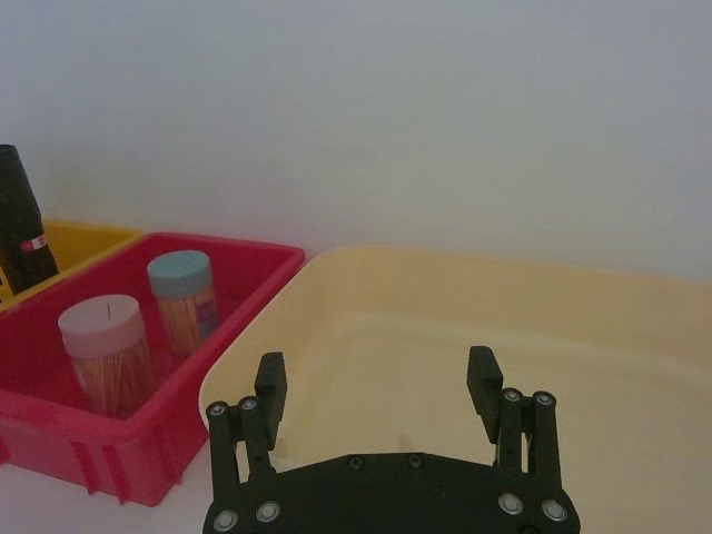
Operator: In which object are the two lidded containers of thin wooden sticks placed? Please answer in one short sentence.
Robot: The two lidded containers are in the red bin.
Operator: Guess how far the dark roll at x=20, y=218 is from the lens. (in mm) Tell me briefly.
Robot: Maybe 408 mm.
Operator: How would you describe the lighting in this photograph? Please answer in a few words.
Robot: Dim and fairly even
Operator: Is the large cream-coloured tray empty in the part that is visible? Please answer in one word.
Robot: Yes
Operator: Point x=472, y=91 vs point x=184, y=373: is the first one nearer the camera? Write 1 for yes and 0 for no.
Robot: 0
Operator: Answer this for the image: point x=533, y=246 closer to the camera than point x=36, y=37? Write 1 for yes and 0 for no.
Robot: 1
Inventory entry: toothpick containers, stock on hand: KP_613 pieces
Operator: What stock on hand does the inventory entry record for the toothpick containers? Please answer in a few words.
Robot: KP_613 pieces
